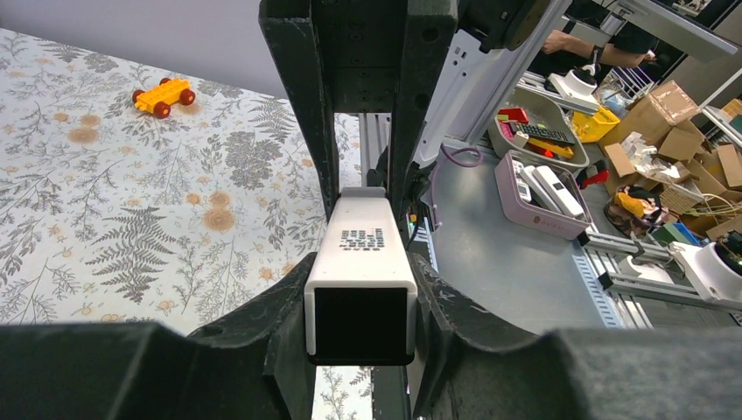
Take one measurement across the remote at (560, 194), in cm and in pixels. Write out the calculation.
Real span ~ 13.9 cm
Edges: (539, 167), (578, 217)
Span in the image = sqrt((578 - 539)**2 + (217 - 167)**2) = 63 px
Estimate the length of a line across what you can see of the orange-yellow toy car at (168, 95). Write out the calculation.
Real span ~ 10.1 cm
Edges: (138, 109), (189, 86)
Span in the image = sqrt((189 - 138)**2 + (109 - 86)**2) = 56 px
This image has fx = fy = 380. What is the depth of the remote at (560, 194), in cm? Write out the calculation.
Depth = focal length * real span / span in the image = 380 * 13.9 / 63 = 83.8 cm
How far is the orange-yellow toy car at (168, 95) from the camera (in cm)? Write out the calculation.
Depth = focal length * real span / span in the image = 380 * 10.1 / 56 = 68.5 cm
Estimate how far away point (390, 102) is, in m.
0.23
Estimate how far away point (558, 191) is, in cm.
83.2
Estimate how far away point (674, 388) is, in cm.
3.1
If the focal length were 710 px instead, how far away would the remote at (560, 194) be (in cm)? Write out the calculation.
Depth = focal length * real span / span in the image = 710 * 13.9 / 63 = 156.7 cm
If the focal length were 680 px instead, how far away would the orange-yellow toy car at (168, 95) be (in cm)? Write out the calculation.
Depth = focal length * real span / span in the image = 680 * 10.1 / 56 = 122.6 cm
